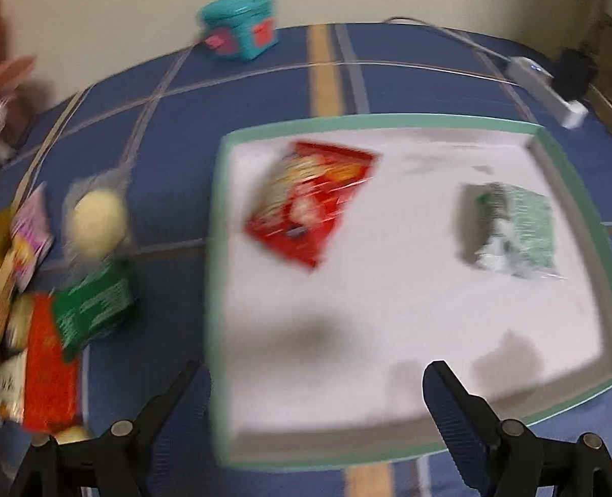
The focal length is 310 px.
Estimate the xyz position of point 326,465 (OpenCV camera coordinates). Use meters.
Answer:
(0.009, 0.101, 0.120)

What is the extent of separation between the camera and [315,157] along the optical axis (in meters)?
0.19

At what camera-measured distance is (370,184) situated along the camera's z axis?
22.8 cm

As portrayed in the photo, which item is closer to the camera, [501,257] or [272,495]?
[272,495]

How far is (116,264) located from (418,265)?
0.683ft

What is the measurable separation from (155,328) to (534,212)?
0.904 ft

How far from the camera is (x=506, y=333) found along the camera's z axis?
16.6cm

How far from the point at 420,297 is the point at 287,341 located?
3.40 inches

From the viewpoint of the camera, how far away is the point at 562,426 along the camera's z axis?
12.8 centimetres

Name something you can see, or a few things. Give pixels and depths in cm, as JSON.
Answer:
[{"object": "red snack bag", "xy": [311, 202], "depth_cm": 17.7}, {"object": "green-and-silver packet", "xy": [514, 232], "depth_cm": 16.8}]

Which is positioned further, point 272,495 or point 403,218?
point 403,218

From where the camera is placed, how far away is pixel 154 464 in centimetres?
5.7

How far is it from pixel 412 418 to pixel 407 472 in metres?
0.03

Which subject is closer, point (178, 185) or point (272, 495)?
point (272, 495)

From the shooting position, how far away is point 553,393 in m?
0.14

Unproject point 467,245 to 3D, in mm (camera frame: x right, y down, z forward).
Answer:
(112, -4, 197)

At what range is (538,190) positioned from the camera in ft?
0.71

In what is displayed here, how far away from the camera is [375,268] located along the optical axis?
0.20m
